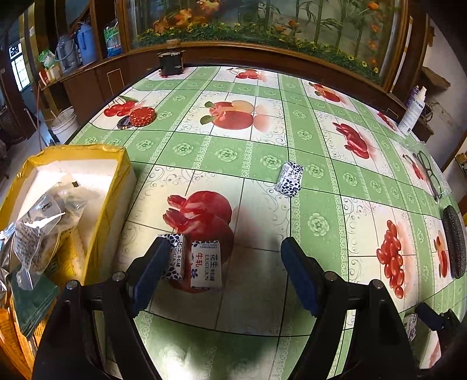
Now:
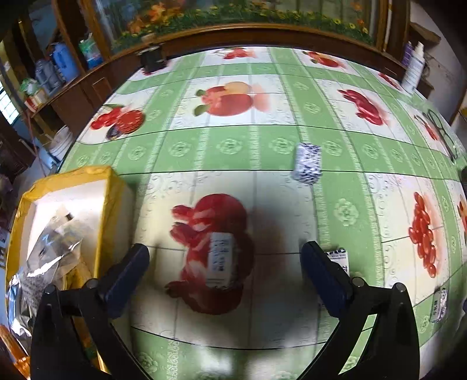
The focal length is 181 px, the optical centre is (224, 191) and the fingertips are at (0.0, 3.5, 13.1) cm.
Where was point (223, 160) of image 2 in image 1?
[218, 165]
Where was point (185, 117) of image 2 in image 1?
[192, 123]
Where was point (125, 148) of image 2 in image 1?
[134, 138]
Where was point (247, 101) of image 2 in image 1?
[249, 119]
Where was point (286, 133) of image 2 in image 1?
[277, 152]
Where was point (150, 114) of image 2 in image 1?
[161, 113]
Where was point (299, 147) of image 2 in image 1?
[285, 165]
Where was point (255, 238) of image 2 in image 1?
[236, 232]
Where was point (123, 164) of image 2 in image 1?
[130, 152]
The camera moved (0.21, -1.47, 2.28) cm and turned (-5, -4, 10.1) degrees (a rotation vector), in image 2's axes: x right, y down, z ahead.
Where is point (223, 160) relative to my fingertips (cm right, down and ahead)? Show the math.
Match in image 1: (218, 165)
Lens distortion: small
With the camera's turn undone = (218, 165) rotated by (5, 4, -10.1) degrees = (225, 149)
Disparity in y = 149 - 160 = -11 px
Pixels from centre = 149 - 191 = -42 px
Depth = (focal length * move down - pixels from centre * move ahead) / disparity = (181 * (-1.47) - (-42) * 2.28) / (-11) = (-266.07 - (-95.76)) / (-11) = -170.31 / (-11) = 15.5 cm
Right of the camera = (x - centre x) * depth / focal length = (223 - 224) * 15.5 / 181 = -0.1 cm
Down from the camera = (y - centre y) * depth / focal length = (160 - 191) * 15.5 / 181 = -2.7 cm
From the fingertips = (right, down, depth) - fingertips = (-0.1, -2.7, 15.5) - (0.0, 3.5, 13.1) = (-0.1, -6.2, 2.4) cm
Between the fingers? no
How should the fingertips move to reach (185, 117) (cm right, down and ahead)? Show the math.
Match in image 1: (192, 123)
Lens distortion: small
With the camera's turn undone = (192, 123) rotated by (5, 4, -10.1) degrees = (191, 111)
Disparity in x = 191 - 185 = 6 px, too small to triangulate
Estimated depth ~ 19.4 cm
Right of the camera ~ -4.6 cm
Down from the camera ~ -8.6 cm
From the fingertips = (right, down, depth) - fingertips = (-4.6, -8.6, 19.4) - (0.0, 3.5, 13.1) = (-4.6, -12.1, 6.3) cm
Between the fingers? no
